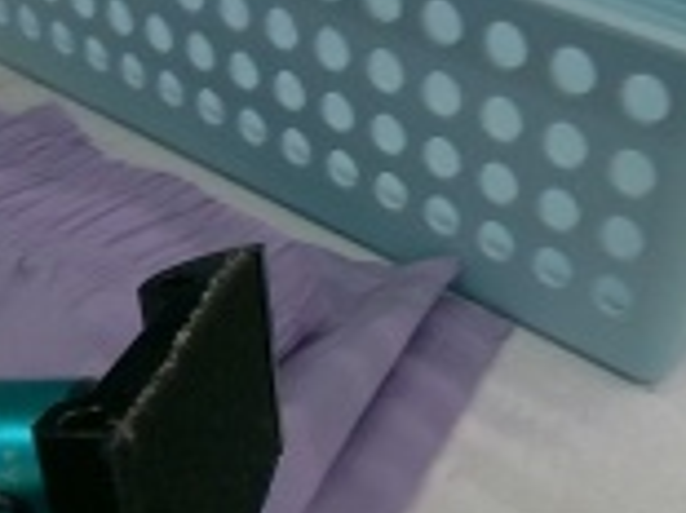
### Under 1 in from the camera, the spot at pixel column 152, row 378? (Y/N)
N

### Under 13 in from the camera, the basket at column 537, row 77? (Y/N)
Y

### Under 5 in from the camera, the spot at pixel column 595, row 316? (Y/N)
N

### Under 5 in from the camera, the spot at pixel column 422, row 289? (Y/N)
N

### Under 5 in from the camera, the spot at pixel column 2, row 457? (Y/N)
Y

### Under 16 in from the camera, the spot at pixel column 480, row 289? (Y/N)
Y

